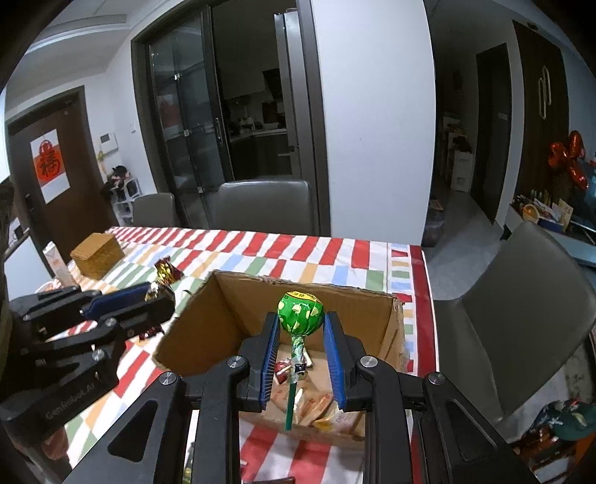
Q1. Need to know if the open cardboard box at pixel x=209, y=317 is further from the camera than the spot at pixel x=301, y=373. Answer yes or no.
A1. yes

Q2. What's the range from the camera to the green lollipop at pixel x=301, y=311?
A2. about 4.4 in

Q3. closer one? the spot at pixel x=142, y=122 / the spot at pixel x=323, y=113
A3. the spot at pixel x=323, y=113

